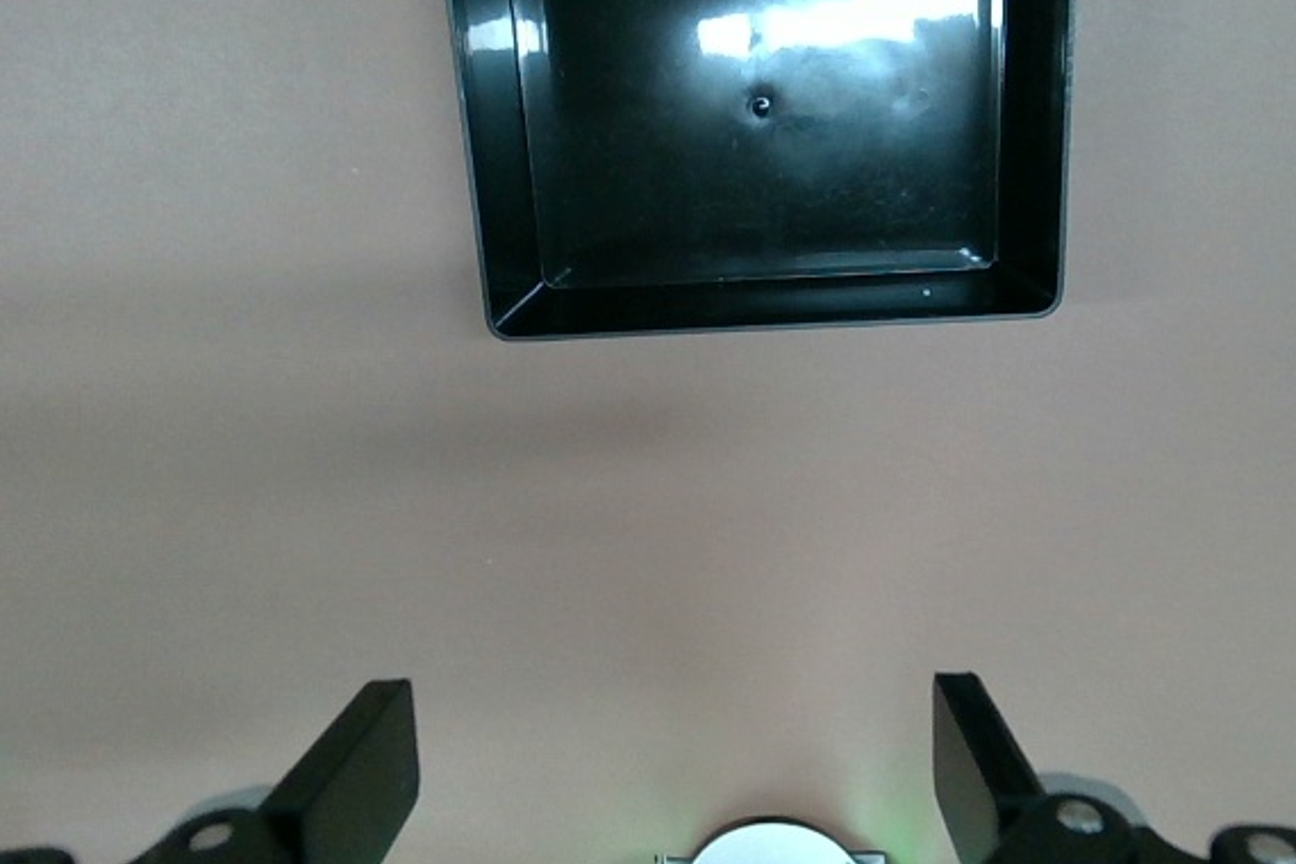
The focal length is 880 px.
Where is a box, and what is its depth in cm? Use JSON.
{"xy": [1033, 96], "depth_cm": 50.0}
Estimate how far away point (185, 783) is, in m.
0.71
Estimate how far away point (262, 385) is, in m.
0.61
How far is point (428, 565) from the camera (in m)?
0.64
